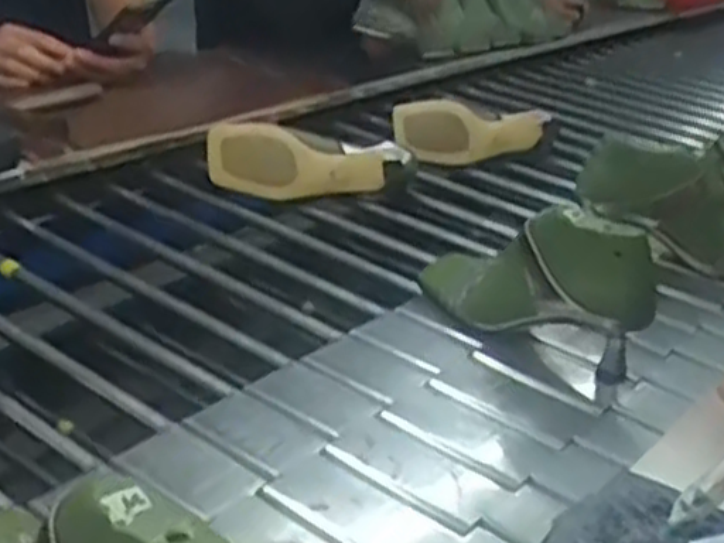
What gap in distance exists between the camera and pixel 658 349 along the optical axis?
904 mm

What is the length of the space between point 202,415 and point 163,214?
1.298ft

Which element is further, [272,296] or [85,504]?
[272,296]

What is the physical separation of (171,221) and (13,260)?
18.1 cm

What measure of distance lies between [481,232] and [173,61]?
1.991 feet

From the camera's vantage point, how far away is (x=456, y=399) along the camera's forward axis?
80.9cm

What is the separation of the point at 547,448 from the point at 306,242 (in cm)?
40.4

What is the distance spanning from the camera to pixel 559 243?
83.7 centimetres

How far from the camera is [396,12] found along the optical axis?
154.1cm

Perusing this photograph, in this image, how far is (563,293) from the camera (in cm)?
82.8

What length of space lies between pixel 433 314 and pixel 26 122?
0.499 metres

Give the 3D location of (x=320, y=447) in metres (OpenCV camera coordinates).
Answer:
(-0.030, 0.127, 0.729)

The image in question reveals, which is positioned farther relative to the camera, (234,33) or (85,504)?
(234,33)

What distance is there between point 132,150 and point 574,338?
554 millimetres

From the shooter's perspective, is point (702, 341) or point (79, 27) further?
point (79, 27)

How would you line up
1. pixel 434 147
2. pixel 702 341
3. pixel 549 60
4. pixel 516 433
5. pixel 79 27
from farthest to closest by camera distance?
1. pixel 549 60
2. pixel 79 27
3. pixel 434 147
4. pixel 702 341
5. pixel 516 433

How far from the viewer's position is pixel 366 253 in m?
1.073

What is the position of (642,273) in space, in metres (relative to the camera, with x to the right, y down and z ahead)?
(0.229, 0.002, 0.816)

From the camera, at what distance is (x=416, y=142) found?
52.07 inches

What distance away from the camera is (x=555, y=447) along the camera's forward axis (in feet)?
2.501

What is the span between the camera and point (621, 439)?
79.3 centimetres

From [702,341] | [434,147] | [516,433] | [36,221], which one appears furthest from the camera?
[434,147]

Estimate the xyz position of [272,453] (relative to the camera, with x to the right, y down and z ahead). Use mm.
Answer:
(-63, 129, 718)
